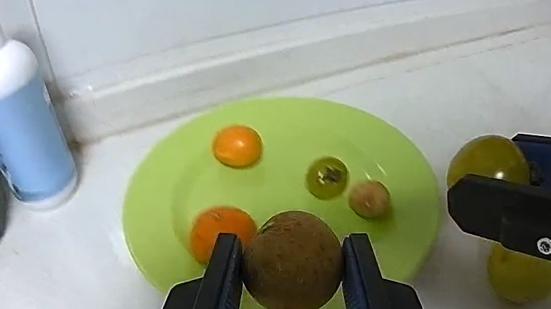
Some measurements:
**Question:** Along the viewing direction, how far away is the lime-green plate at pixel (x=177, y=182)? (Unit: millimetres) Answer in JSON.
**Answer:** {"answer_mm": 325}

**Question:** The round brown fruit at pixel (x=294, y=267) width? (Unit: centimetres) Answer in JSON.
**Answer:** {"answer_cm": 2.7}

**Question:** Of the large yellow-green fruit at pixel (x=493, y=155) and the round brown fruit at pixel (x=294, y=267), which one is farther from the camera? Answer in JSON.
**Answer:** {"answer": "large yellow-green fruit"}

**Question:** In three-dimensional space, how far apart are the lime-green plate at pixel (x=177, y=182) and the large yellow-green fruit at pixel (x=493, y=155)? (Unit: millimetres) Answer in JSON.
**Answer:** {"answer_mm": 244}

